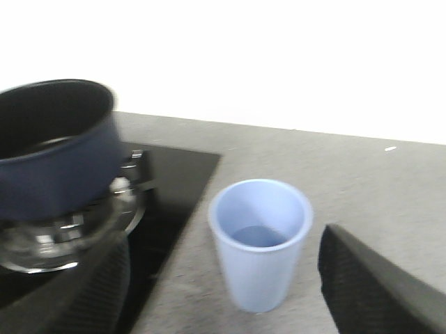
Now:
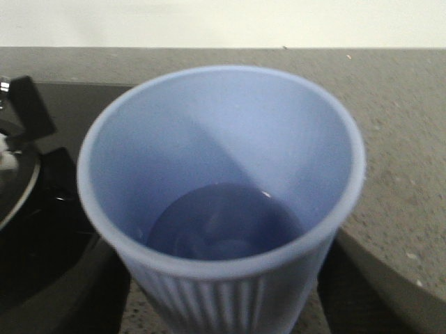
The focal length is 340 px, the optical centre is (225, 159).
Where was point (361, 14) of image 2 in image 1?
[344, 114]
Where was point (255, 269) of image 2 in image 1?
[256, 250]
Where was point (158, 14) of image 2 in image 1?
[211, 102]
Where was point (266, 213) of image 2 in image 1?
[266, 236]
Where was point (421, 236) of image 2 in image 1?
hidden
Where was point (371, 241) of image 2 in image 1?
hidden
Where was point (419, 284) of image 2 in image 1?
hidden
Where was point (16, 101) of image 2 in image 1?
[138, 164]
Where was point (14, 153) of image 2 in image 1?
[132, 190]
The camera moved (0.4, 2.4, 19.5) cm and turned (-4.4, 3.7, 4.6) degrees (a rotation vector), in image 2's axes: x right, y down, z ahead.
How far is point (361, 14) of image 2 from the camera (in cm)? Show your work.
Match in image 1: (344, 114)
Lens distortion: small
With the camera's turn undone = (344, 114) rotated by (4.4, -3.7, -4.6) degrees = (316, 80)
Shift in y = 80 − 14 = 66 px
Pixels from centre = 80 − 159 = -79 px
Depth = (focal length × move down − pixels from centre × move ahead) ÷ shift = (340 × 2.4 − (-79) × 19.5) ÷ 66 = (816 − (-1540.5)) ÷ 66 = 2356.5 ÷ 66 = 35.7 cm
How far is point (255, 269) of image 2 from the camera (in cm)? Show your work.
Match in image 1: (256, 250)
Lens distortion: small
With the camera's turn undone = (256, 250) rotated by (4.4, -3.7, -4.6) degrees = (240, 220)
Shift in y = 220 − 269 = -49 px
Pixels from centre = 220 − 159 = 61 px
Depth = (focal length × move down − pixels from centre × move ahead) ÷ shift = (340 × 2.4 − 61 × 19.5) ÷ (-49) = (816 − 1189.5) ÷ (-49) = -373.5 ÷ (-49) = 7.6 cm
